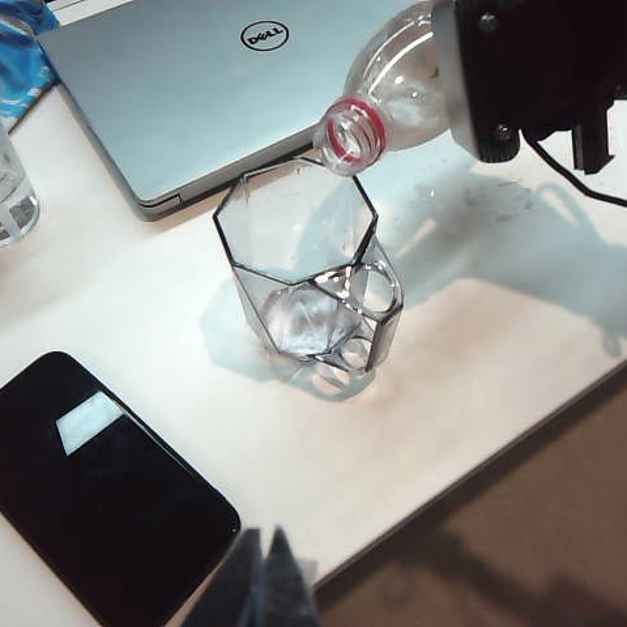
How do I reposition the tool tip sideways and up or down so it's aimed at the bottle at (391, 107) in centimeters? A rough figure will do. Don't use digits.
right four centimetres, up three centimetres
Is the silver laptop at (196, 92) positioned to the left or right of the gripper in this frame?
left
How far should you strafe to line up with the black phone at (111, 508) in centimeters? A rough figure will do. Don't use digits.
left ten centimetres
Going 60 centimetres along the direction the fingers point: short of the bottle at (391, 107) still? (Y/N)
N
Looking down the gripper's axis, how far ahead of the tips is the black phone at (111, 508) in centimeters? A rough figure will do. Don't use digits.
sixteen centimetres
